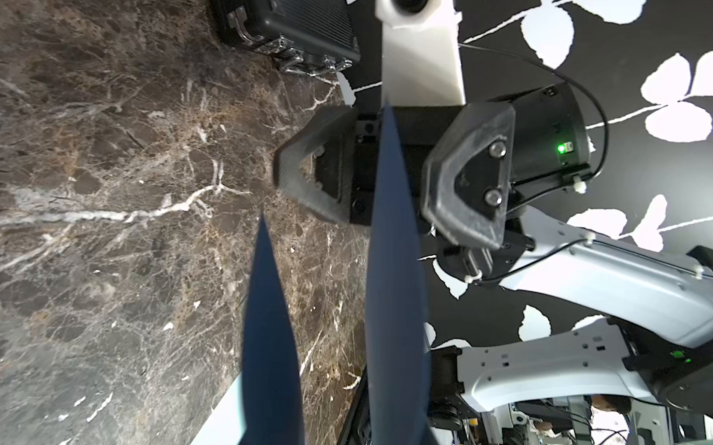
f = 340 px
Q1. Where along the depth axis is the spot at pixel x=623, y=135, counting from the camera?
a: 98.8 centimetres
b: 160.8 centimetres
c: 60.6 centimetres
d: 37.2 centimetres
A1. c

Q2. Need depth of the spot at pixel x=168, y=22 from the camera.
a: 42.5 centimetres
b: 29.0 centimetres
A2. b

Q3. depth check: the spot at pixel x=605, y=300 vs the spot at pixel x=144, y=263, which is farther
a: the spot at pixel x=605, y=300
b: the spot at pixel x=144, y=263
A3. a

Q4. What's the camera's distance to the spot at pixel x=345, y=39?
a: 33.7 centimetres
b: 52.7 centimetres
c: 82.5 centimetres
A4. b

